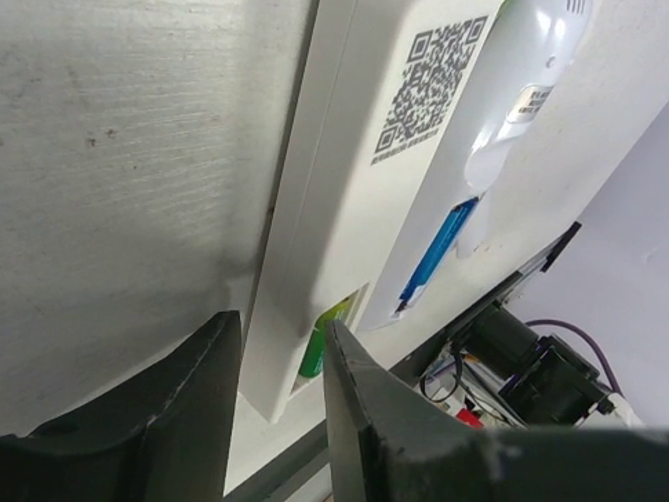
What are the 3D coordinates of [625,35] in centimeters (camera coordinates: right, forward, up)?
(15.5, 30.1, 11.5)

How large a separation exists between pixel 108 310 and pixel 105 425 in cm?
4.5

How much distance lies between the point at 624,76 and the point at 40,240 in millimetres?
389

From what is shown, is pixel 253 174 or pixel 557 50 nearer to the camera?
pixel 253 174

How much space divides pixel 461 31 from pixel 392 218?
0.168ft

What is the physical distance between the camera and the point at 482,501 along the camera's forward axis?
0.031 meters

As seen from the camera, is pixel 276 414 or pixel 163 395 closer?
pixel 163 395

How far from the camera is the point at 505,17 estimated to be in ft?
0.492

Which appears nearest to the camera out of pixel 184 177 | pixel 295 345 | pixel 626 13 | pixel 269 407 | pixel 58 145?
pixel 58 145

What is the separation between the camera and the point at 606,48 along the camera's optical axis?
29.0 cm

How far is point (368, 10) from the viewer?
0.093 meters

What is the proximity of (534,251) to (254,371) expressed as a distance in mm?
546

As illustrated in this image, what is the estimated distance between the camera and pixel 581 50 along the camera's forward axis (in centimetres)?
25.6

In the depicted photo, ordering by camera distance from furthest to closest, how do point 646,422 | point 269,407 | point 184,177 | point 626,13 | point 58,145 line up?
point 646,422 > point 626,13 > point 269,407 > point 184,177 > point 58,145

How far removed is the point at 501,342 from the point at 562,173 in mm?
202

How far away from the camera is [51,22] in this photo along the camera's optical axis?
0.219ft

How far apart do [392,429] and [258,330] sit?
0.093m

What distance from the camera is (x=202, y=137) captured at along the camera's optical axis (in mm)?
101

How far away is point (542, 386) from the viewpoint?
538 mm

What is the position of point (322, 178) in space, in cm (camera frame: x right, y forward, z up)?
(-0.3, 11.6, 1.5)

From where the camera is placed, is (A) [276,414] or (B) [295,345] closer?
(B) [295,345]

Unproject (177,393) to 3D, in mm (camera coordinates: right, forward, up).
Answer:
(-26, 88, -24)

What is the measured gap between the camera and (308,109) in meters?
0.111
